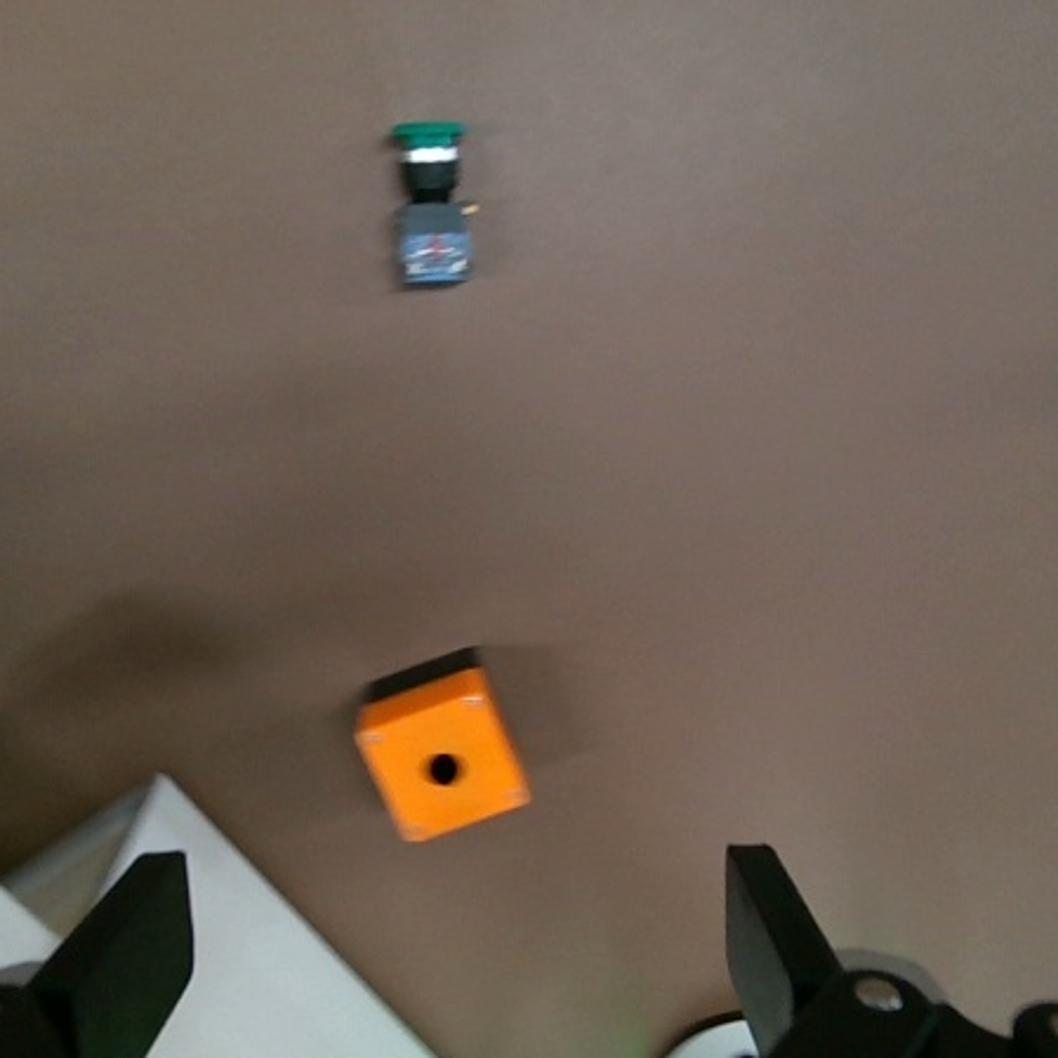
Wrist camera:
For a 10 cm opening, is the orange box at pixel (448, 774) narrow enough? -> Yep
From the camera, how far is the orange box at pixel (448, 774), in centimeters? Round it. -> 53 cm
